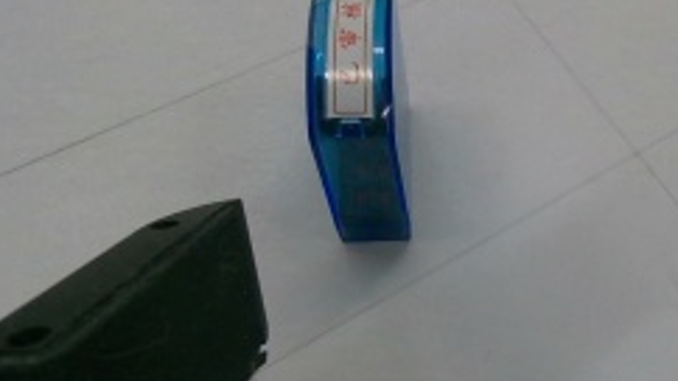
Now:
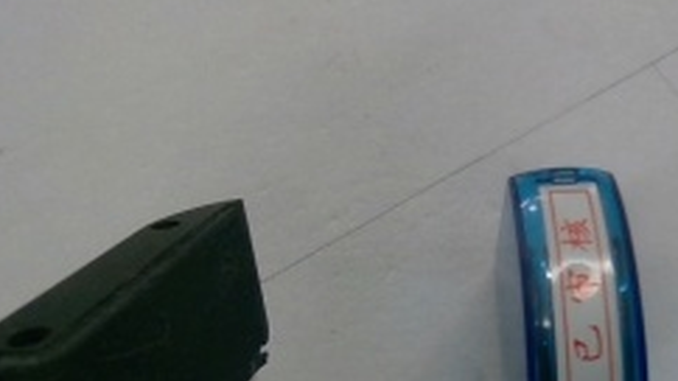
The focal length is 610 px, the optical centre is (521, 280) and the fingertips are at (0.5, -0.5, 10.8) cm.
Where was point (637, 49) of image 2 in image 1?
out of view
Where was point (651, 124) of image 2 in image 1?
[483, 13]
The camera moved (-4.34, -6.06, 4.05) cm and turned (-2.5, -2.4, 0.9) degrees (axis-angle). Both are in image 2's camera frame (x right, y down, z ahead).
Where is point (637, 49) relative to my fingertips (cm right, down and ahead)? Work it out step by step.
Match in image 1: out of view, so can't triangulate
Estimated depth ~ 18.0 cm
Right of the camera = (x - centre x) * depth / focal length = (637 - 521) * 18.0 / 610 = 3.4 cm
Down from the camera = (y - centre y) * depth / focal length = (49 - 280) * 18.0 / 610 = -6.8 cm
Offset = (right, down, depth) - fingertips = (3.4, -6.8, 18.0) - (0.5, -0.5, 10.8) = (2.9, -6.3, 7.2) cm
If I closed now, would that point be between the fingertips? no
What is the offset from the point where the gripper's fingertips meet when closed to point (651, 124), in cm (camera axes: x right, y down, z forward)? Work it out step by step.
Match in image 1: (483, 13)
Lens distortion: small
Without the rotation = (483, 13) rotated by (2.5, 2.4, -0.9) degrees = (504, -18)
Parallax in x = 504 - 651 = -147 px
Pixels from centre = 504 - 521 = -17 px
Depth = (focal length * move right - pixels from centre * move ahead) / parallax = (610 * (-4.34) - (-17) * 4.05) / (-147) = (-2647.4 - (-68.85)) / (-147) = -2578.55 / (-147) = 17.5 cm
Right of the camera = (x - centre x) * depth / focal length = (651 - 521) * 17.5 / 610 = 3.7 cm
Down from the camera = (y - centre y) * depth / focal length = (124 - 280) * 17.5 / 610 = -4.5 cm
Offset = (right, down, depth) - fingertips = (3.7, -4.5, 17.5) - (0.5, -0.5, 10.8) = (3.2, -4.0, 6.7) cm
If I closed now, would that point be between the fingertips? no
